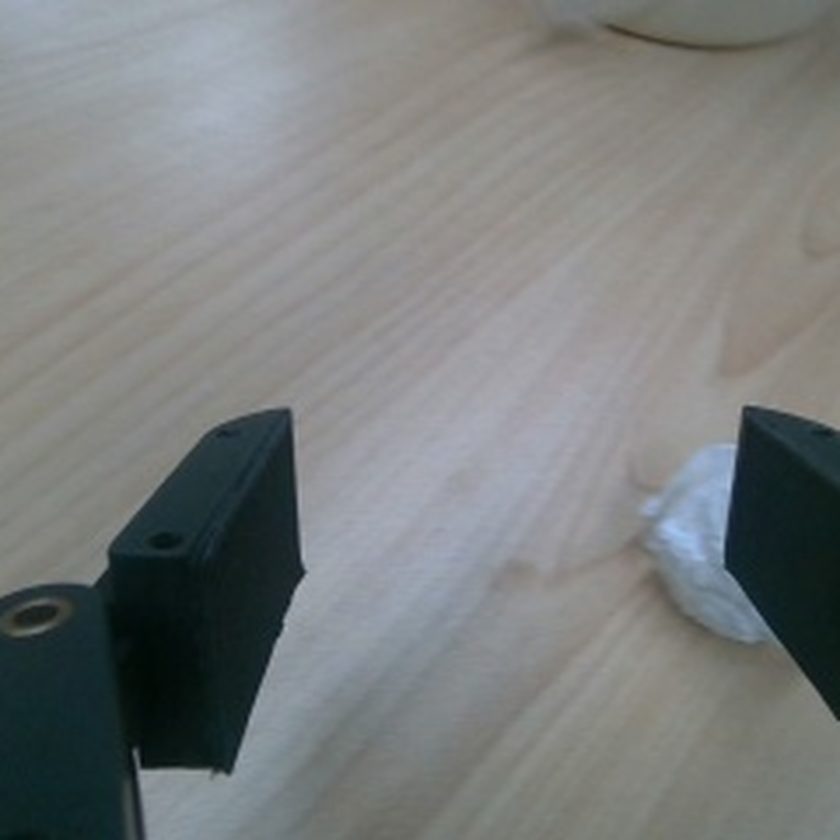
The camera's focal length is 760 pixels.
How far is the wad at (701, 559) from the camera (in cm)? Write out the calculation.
Actual size ≈ 3.7 cm
Endpoints: (681, 466), (718, 634)
Size in the image = √((718 - 681)² + (634 - 466)²) = 172 px
Distance from the camera = focal length × actual size / size in the image = 760 × 3.7 / 172 = 16.3 cm
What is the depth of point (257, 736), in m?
0.143
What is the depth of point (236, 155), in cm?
22.7
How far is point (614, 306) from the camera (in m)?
0.208
